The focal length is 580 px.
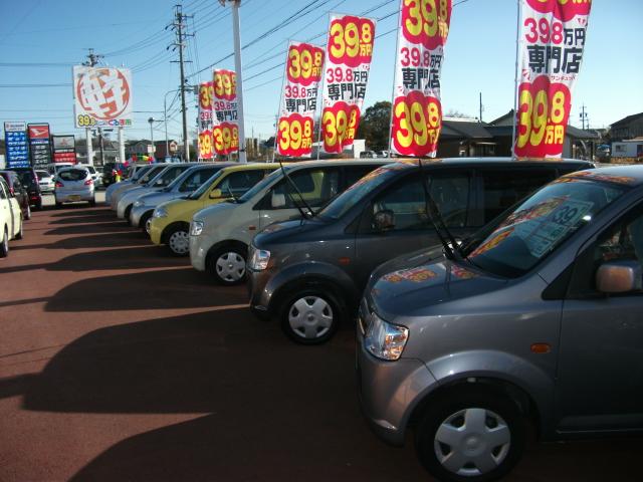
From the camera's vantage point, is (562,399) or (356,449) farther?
(356,449)

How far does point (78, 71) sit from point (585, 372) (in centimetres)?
4206

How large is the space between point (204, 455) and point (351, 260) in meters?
2.58

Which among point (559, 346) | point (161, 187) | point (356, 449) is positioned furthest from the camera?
point (161, 187)

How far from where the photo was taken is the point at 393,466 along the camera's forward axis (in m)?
3.63

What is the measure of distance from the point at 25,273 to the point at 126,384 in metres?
6.55

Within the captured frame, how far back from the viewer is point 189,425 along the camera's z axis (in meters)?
4.22

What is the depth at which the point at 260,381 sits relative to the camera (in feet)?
16.5

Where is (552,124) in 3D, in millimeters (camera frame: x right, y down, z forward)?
(3829, -1944, 9555)

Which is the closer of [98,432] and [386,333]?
[386,333]

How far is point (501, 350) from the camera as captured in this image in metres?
3.15

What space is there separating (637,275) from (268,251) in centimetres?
356

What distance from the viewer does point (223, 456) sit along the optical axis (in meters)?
3.74

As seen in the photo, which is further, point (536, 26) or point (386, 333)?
point (536, 26)

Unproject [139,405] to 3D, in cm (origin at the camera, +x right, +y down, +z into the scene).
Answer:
(-145, 131, 457)

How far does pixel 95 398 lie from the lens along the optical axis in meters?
4.73

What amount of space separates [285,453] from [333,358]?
180 cm

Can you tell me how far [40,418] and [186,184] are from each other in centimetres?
910

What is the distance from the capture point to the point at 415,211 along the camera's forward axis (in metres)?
5.96

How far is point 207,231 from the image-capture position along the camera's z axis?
8578 millimetres

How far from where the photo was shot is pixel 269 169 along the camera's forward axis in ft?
34.6

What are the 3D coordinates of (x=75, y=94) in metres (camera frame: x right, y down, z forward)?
(-16.81, -10.00, 39.38)

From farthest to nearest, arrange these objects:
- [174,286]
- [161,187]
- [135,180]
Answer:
1. [135,180]
2. [161,187]
3. [174,286]
